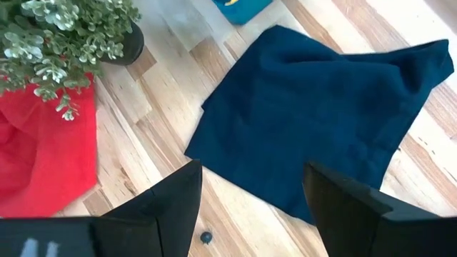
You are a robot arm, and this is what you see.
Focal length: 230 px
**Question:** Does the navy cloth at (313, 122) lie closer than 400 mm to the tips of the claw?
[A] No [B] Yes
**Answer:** [B]

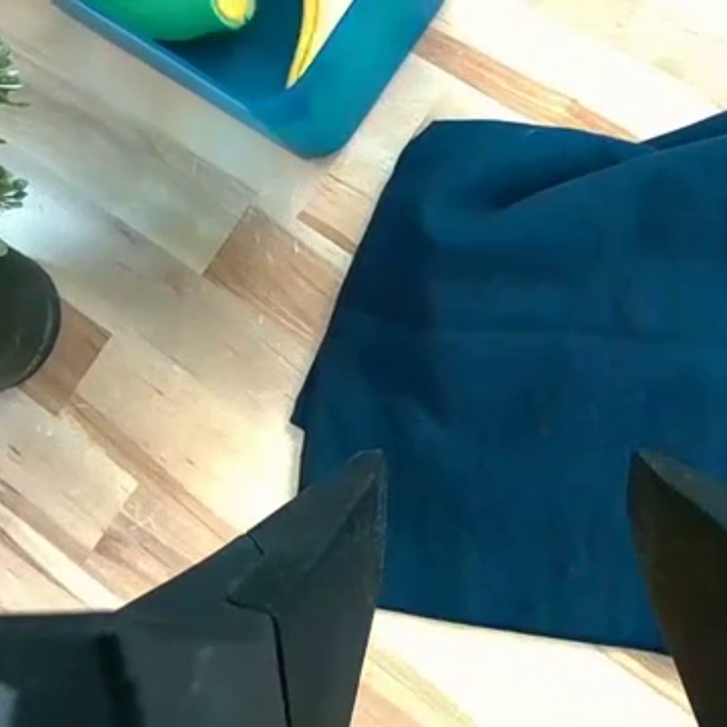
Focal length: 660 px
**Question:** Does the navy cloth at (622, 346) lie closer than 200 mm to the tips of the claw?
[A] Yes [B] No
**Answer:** [A]

